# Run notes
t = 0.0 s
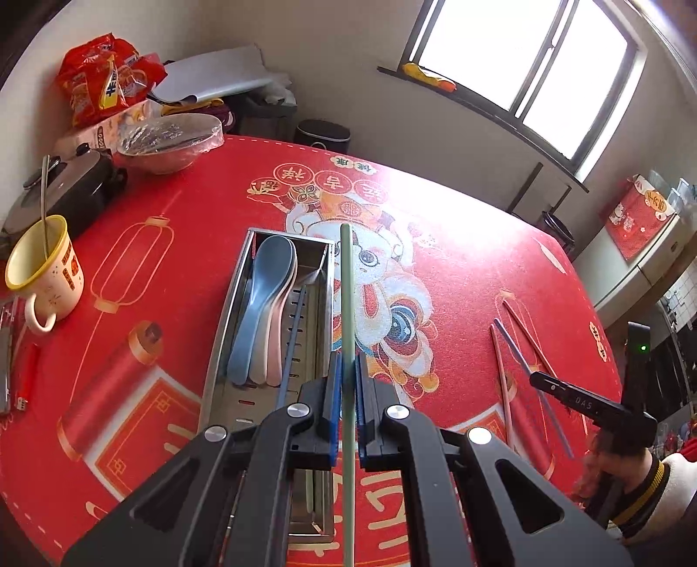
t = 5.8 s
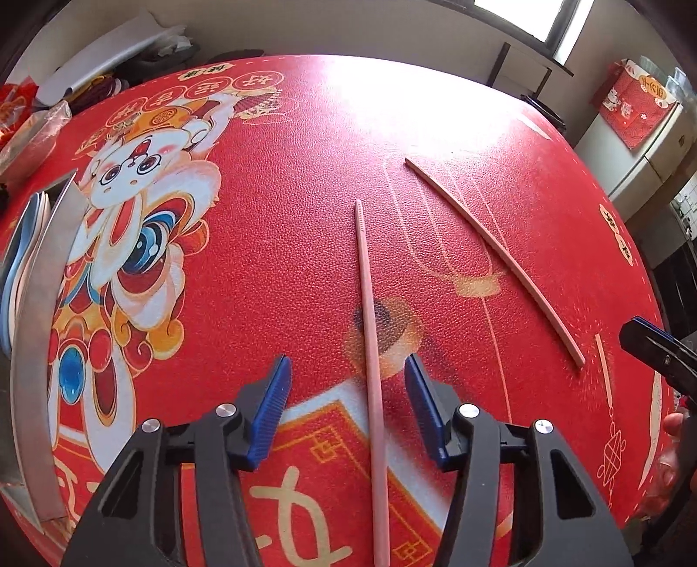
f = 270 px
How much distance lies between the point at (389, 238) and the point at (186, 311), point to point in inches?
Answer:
5.2
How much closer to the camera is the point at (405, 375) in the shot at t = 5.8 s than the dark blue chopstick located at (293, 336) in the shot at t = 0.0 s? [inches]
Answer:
5.2
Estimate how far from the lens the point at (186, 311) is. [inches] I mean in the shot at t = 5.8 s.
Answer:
5.2
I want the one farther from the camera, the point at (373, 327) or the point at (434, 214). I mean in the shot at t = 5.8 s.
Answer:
point at (434, 214)
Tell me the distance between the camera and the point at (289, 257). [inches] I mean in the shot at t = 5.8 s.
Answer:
6.1
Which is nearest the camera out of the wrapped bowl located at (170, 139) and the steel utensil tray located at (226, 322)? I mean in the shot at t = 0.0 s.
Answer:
steel utensil tray
